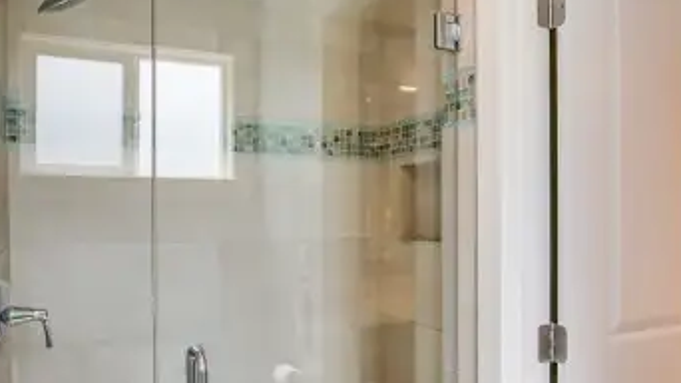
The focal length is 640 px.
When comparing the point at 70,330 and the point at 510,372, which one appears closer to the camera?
the point at 510,372

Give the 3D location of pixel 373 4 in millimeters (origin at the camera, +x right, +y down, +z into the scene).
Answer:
(125, -671, 2381)

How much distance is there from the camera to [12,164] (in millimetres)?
2122

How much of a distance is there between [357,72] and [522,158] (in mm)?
1081

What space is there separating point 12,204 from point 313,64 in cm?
114

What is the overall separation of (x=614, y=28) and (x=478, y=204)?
555 millimetres

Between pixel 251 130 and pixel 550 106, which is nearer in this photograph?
pixel 550 106

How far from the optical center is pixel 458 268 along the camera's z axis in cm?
173

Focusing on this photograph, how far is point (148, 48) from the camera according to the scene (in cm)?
236

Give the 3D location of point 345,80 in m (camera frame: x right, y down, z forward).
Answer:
(0.03, -0.42, 2.51)

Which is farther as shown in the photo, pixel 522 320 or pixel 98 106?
pixel 98 106

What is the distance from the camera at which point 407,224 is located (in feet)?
7.26

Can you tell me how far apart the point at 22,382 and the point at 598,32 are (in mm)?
1996

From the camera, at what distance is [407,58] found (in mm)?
2184

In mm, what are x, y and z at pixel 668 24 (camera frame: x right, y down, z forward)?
(891, -450, 1717)

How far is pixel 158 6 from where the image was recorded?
2.34m

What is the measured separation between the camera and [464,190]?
67.3 inches

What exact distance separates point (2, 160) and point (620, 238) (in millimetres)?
1775

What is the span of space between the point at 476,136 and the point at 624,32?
0.46m

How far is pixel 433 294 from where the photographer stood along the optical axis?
1948 mm

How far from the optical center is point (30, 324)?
7.02 ft
